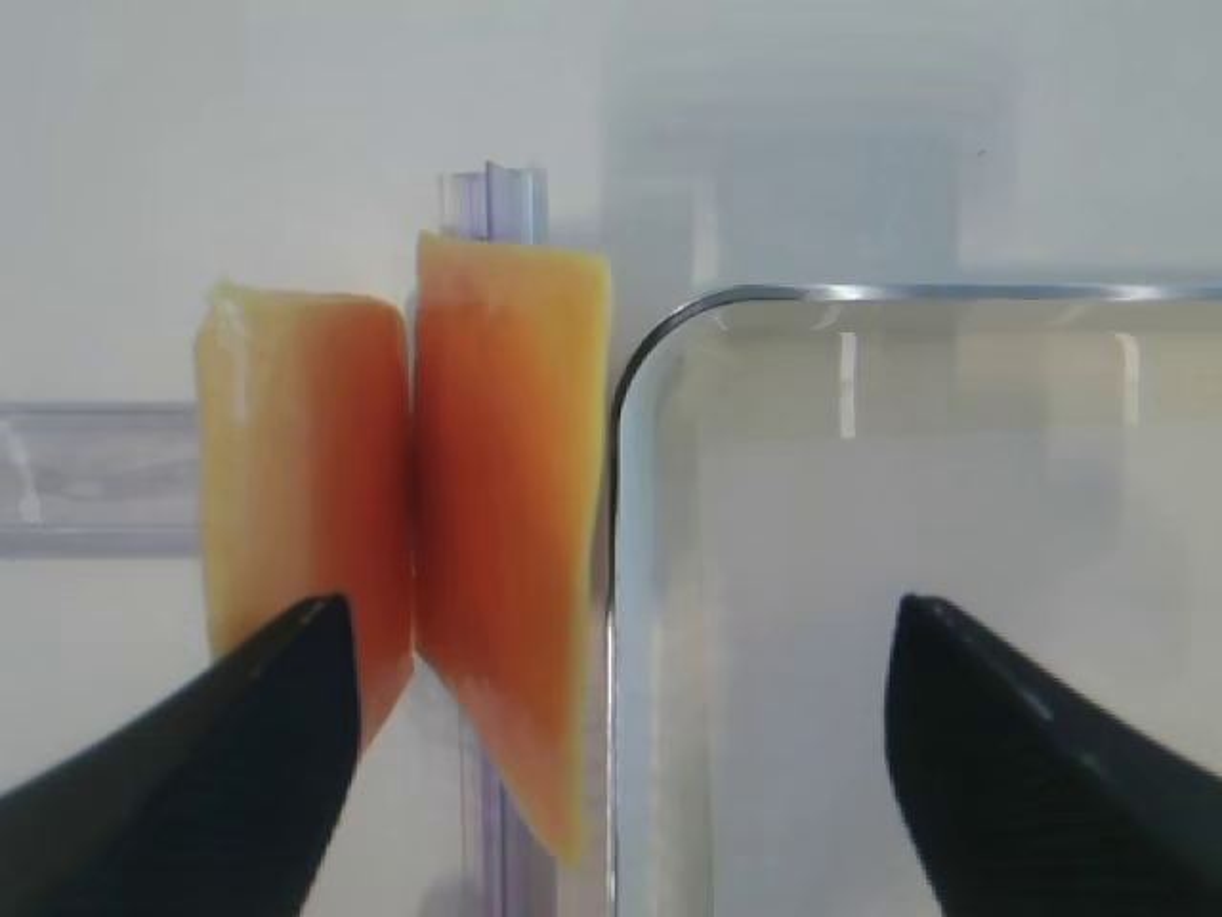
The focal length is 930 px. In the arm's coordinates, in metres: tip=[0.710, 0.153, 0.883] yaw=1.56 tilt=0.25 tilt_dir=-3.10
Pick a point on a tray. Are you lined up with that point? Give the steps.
Tray: pixel (650, 574)
Going straight down, the gripper lands at: (619, 491)
Gap right in the picture ≈ 0.007 m
Gap up in the picture ≈ -0.020 m
Picture right, in the arm's axes = (cos(yaw), sin(yaw)) = (cos(1.56), sin(1.56)) = (0.011, 1.000)
Picture up, in the arm's axes = (-sin(yaw), cos(yaw)) = (-1.000, 0.011)
Move = gap right · picture right + gap up · picture up = 0.007 · (0.011, 1.000) + (-0.020) · (-1.000, 0.011) = (0.020, 0.007) m
New position = tip + move = (0.710, 0.153) + (0.020, 0.007) = (0.730, 0.160) m
Distance to move = √(0.020² + 0.007²) = 0.021 m
Lined up (within 0.02 m)? 0.021 ≥ 0.02, so no
